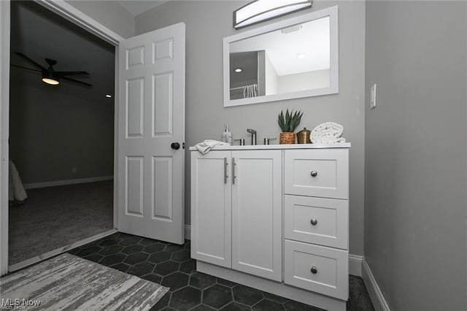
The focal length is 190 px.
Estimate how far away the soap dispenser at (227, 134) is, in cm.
163.9
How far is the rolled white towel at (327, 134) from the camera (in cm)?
118.0
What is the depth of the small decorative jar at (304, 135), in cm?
131.8
